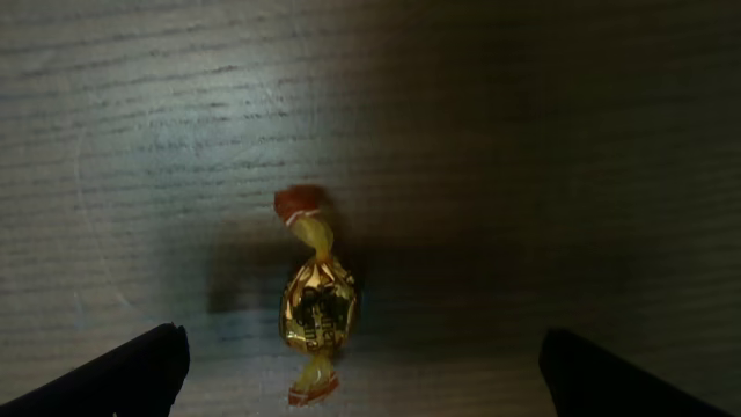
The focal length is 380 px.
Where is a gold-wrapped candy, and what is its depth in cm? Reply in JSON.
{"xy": [320, 294], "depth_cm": 9.7}
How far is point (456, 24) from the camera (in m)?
0.10
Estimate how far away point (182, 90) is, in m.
0.10
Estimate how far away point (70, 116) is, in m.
0.10
